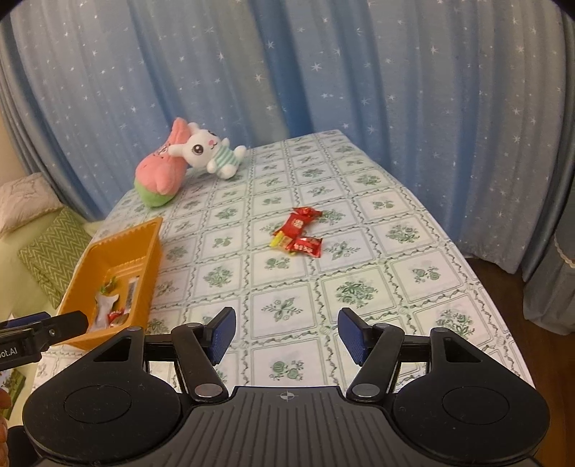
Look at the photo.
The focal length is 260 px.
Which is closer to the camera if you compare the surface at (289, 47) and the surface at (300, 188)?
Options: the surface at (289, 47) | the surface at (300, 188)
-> the surface at (300, 188)
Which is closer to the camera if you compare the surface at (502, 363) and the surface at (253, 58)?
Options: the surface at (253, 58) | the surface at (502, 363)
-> the surface at (502, 363)
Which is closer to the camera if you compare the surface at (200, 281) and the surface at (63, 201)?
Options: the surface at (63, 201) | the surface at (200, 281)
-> the surface at (200, 281)
